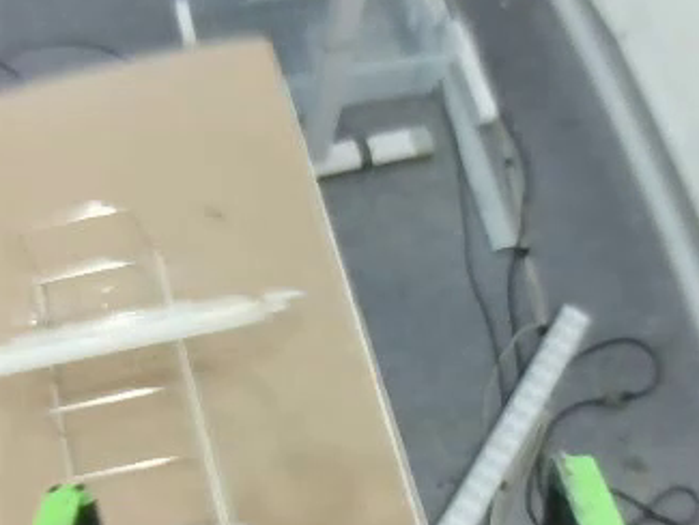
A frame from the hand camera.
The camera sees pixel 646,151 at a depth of 1707 mm.
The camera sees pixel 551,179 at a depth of 1657 mm.
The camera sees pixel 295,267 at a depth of 529 mm.
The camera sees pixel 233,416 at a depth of 491 mm.
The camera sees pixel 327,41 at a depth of 1128 mm.
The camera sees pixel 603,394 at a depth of 1504 mm.
